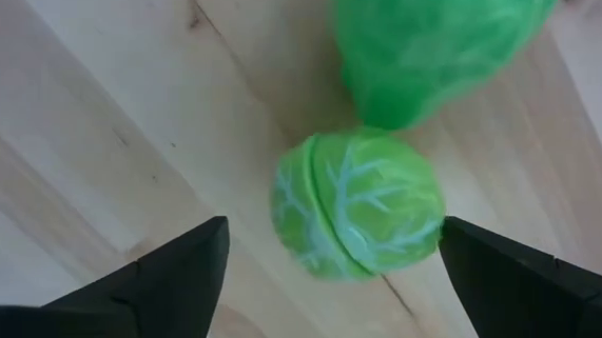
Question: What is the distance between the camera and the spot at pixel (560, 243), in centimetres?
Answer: about 13.3 cm

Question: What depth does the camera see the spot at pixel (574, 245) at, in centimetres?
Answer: about 13.3 cm

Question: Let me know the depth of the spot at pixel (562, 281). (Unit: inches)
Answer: about 2.5 in

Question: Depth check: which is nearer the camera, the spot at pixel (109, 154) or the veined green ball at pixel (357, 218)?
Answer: the veined green ball at pixel (357, 218)

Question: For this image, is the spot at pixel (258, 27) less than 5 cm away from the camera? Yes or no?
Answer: no

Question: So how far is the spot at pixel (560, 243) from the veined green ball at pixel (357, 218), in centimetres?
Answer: about 10.3 cm

